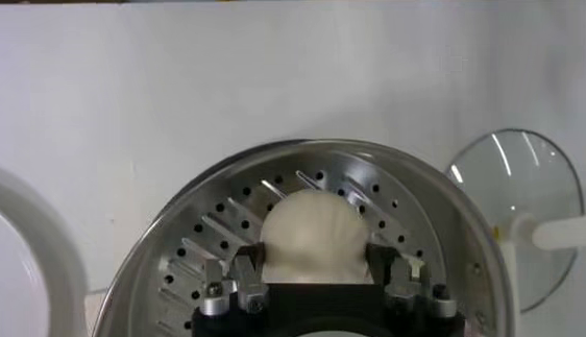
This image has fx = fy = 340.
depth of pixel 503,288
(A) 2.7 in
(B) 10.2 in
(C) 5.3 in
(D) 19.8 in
B
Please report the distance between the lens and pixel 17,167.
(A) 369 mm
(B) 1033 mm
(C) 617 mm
A
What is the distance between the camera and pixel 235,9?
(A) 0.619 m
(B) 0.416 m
B
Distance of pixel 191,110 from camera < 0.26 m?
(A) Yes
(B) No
B
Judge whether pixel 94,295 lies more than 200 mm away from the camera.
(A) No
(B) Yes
B
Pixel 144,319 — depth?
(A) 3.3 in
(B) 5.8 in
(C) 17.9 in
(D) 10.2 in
D
